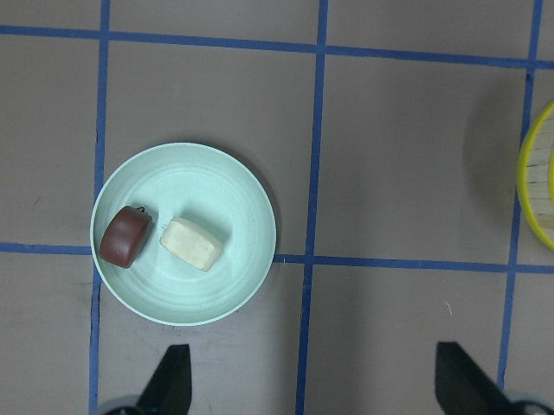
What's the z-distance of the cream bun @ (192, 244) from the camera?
It's about 41.7 cm away.
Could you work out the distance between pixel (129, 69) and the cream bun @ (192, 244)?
My estimate is 21.1 cm.
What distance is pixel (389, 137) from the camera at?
Pixel (389, 137) sits about 46.3 cm away.
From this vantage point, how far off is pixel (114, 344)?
It's about 46.5 cm away.
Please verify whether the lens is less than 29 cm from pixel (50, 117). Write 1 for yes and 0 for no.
0
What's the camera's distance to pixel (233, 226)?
Its depth is about 46.0 cm.
